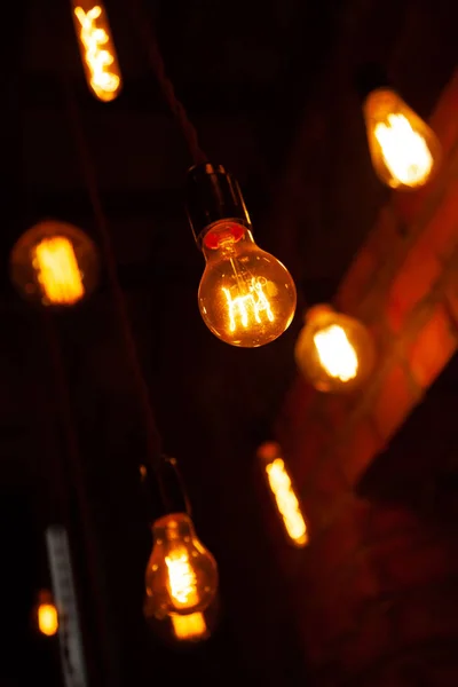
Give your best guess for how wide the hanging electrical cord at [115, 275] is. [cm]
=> 0.6 centimeters
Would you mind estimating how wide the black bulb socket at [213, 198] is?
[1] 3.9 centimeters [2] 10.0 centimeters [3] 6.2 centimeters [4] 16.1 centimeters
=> [1] 3.9 centimeters
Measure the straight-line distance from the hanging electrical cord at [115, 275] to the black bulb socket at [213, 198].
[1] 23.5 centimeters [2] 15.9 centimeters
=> [1] 23.5 centimeters
